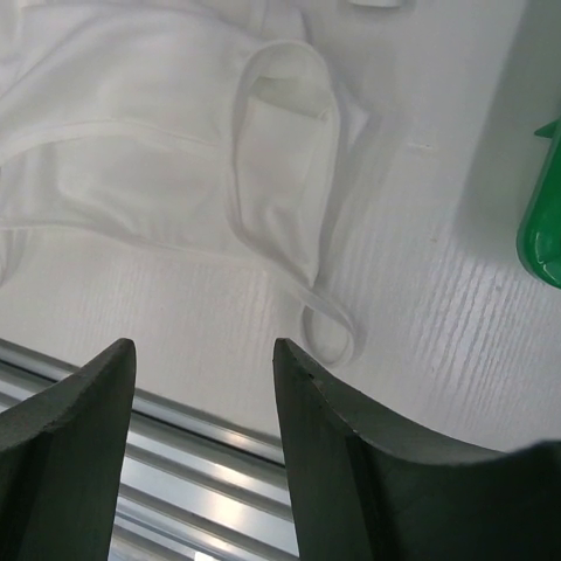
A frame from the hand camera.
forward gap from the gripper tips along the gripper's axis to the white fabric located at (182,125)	150mm
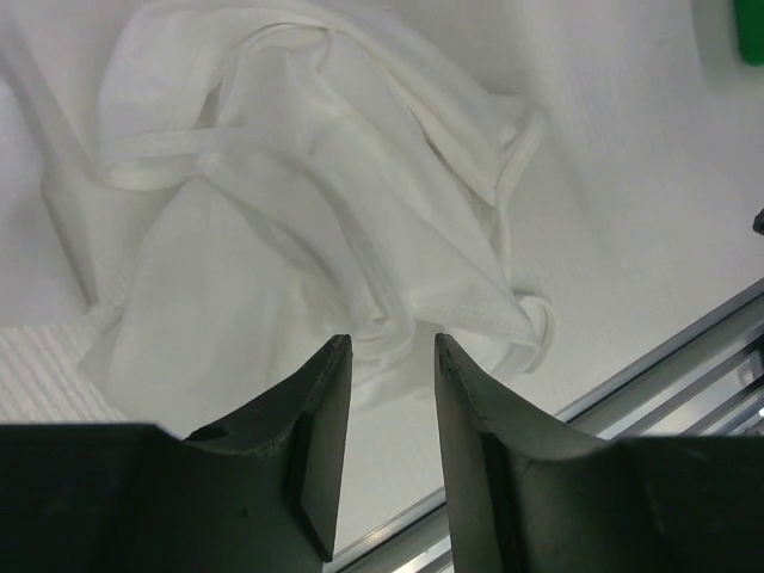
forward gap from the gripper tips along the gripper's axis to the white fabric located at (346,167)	57mm
